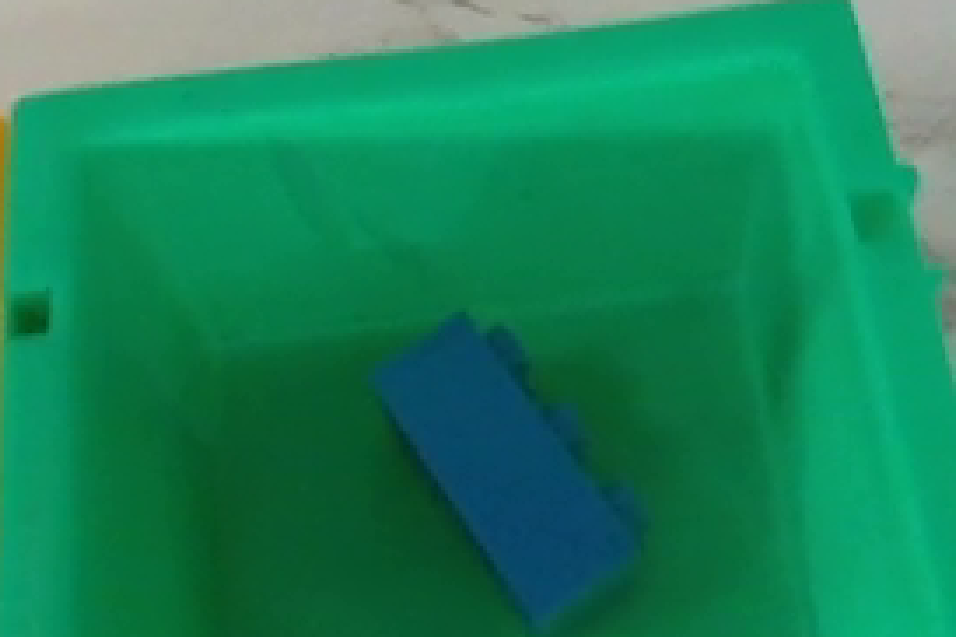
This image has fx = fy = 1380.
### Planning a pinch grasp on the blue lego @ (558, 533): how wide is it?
2.3 centimeters

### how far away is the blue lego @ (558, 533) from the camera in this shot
20.8 centimeters

